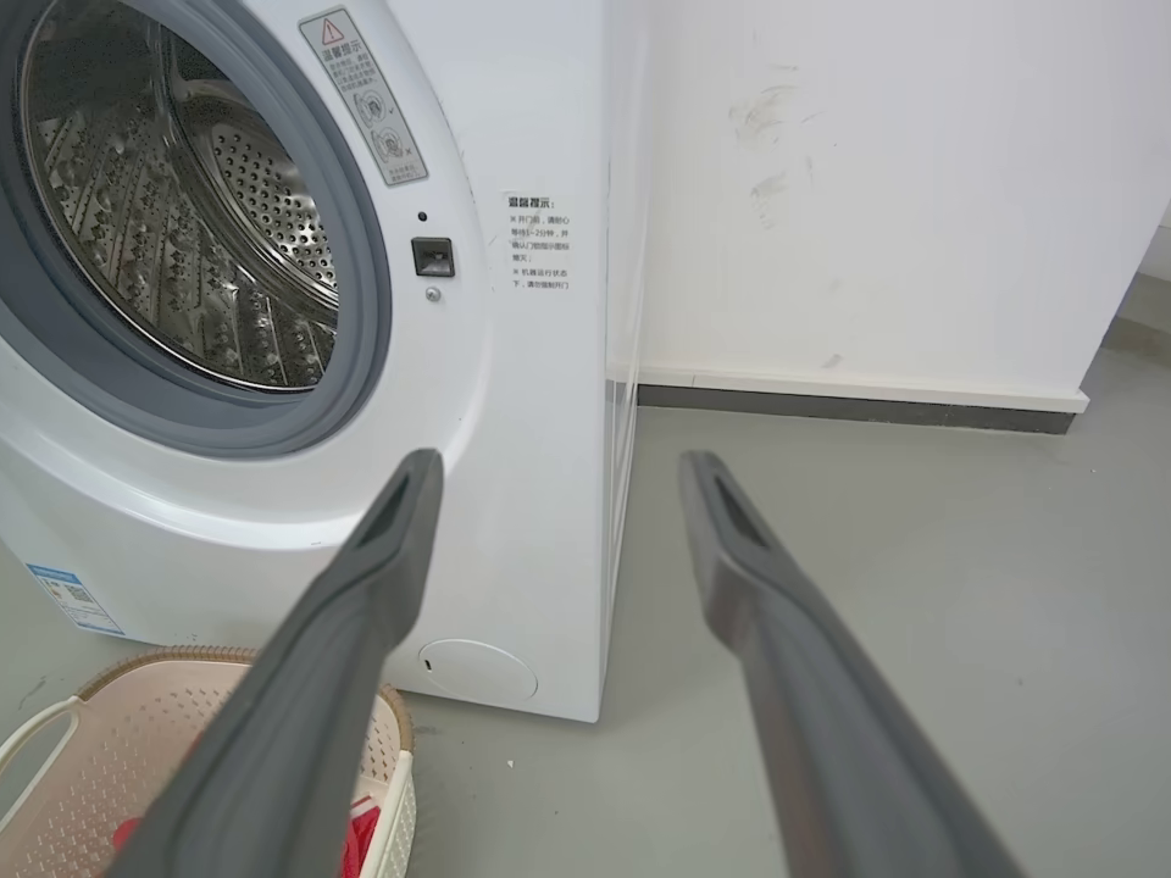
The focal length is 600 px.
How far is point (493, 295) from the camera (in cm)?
32.4
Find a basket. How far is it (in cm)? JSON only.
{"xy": [145, 705], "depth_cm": 52.9}
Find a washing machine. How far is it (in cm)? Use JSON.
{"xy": [238, 227], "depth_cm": 77.2}
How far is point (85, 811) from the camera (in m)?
0.485
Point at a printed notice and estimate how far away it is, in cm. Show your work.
Pixel: (540, 235)
Edge pixels: (539, 194), (539, 289)
Size in pixels = 289 - 194 = 95 px
Real size ~ 4.7 cm
Distance from the camera = focal length * real size / size in pixels = 600 * 4.7 / 95 = 29.7 cm
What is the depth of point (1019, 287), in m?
0.810
